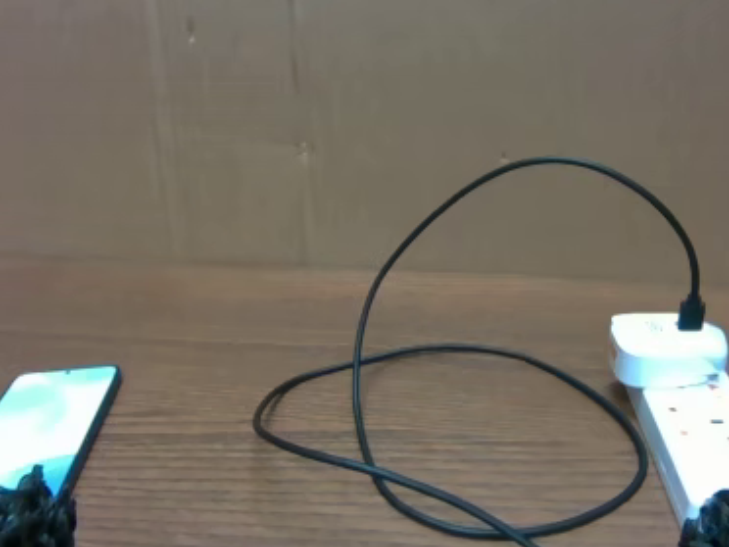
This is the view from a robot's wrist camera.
Straight-line distance, the point at (245, 281) to the plain brown wall at (559, 55): 14.1 in.
A string stretched from the point at (504, 498) to the point at (567, 300) would measure 10.4 in.
Of the two, the plain brown wall at (559, 55) and the point at (504, 498), the farther is the plain brown wall at (559, 55).
The distance of the point at (191, 542) from the point at (547, 434) is about 8.7 in.
Looking through the camera, the point at (275, 224) is about 25.8 in away.
The point at (555, 326) lies at a distance from the point at (275, 224) of about 11.7 in.
The camera sees the point at (547, 434) at a depth of 15.7 in.
